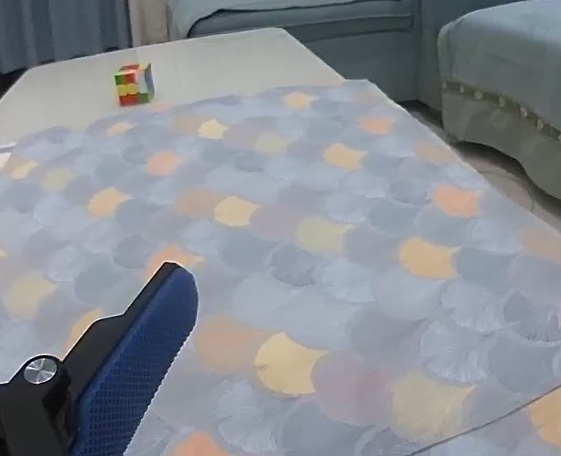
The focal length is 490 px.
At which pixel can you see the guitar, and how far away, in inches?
I can't answer that: there isn't a guitar in the photo.
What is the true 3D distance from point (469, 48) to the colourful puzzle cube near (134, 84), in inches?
34 in or so.
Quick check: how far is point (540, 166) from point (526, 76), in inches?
My estimate is 9 in.
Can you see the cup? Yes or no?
no
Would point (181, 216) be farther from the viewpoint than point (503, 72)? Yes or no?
no
